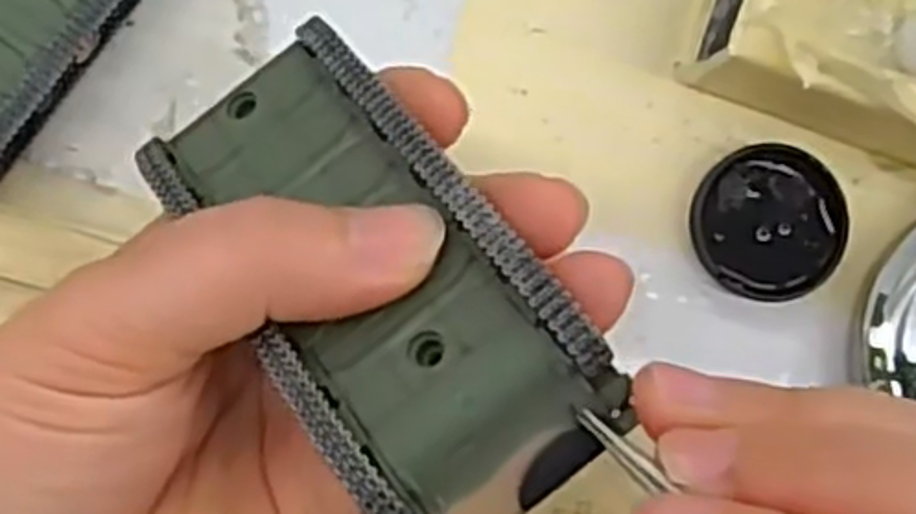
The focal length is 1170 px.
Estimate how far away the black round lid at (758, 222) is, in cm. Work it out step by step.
Endpoints: (688, 225), (849, 224)
True size ≈ 3.8 cm
Apparent size = sqrt((849 - 688)^2 + (225 - 224)^2) = 161 px
Distance from the camera = focal length * true size / apparent size = 1170 * 3.8 / 161 = 27.6 cm
